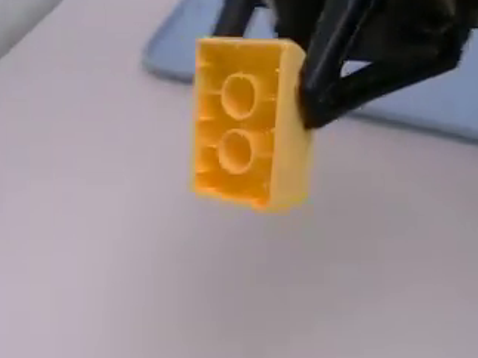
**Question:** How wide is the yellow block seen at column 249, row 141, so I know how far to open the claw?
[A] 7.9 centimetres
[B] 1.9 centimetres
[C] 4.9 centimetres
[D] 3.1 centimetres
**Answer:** D

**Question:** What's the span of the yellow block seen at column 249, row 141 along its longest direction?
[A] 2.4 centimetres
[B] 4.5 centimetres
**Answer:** B

